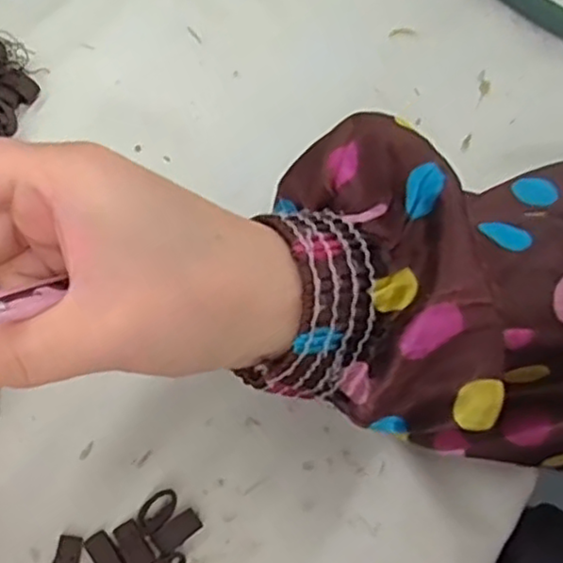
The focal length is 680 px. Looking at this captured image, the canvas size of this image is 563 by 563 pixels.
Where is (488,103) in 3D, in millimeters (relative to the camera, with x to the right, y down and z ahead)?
(101, -89, 377)

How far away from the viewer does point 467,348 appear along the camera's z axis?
209mm

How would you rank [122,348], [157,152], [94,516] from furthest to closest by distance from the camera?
1. [157,152]
2. [94,516]
3. [122,348]

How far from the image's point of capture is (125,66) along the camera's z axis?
1.173ft

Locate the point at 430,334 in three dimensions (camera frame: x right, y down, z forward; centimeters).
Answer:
(4.1, 1.6, 20.4)

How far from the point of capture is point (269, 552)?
27.7cm

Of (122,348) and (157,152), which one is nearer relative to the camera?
(122,348)

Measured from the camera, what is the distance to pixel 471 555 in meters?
0.290

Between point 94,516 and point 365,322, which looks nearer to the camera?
point 365,322

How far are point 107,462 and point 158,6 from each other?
244 millimetres

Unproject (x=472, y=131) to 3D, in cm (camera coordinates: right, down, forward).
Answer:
(9.2, -7.3, 36.8)

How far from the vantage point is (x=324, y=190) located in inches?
9.62

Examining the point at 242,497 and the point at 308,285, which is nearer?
the point at 308,285

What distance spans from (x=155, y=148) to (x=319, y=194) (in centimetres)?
12.8

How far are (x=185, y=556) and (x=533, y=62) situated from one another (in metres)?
0.303

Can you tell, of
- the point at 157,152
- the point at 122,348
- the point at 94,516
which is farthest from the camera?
the point at 157,152

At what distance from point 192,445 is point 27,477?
72 millimetres

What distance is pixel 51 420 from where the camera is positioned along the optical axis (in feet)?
0.928

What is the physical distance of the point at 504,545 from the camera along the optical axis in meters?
0.294

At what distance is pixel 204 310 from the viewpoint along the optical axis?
0.615 feet

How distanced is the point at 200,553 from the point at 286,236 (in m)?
0.146

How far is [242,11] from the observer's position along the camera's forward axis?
381mm
